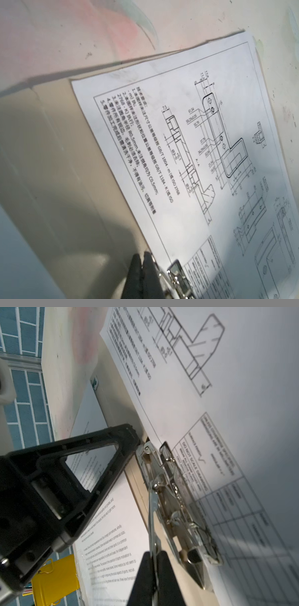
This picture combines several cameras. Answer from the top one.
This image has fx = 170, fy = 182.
The left/right gap between the gripper fingers and the diagram sheet seen at (205, 145) measures 6 cm right.
The side of the gripper that the folder seen at (63, 160) is on is the left.
The approach depth from the fingertips to the diagram sheet seen at (205, 145) is about 7 cm.
The fingertips would come level with the folder seen at (63, 160) after a forward move of 1 cm.
